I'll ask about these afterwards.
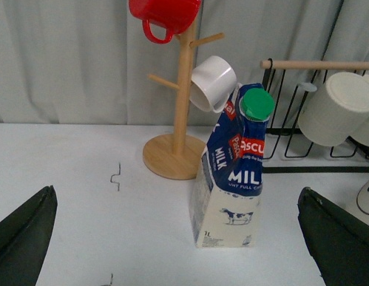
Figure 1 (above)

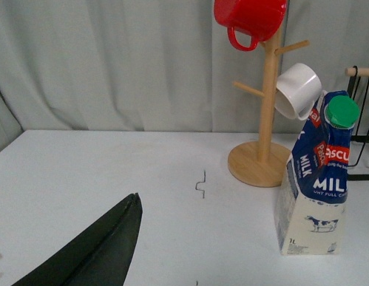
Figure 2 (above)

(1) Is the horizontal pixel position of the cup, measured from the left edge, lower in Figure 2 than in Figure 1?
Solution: no
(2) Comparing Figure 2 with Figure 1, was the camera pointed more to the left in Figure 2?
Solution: yes
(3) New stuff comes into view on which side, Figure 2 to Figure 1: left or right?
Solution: right
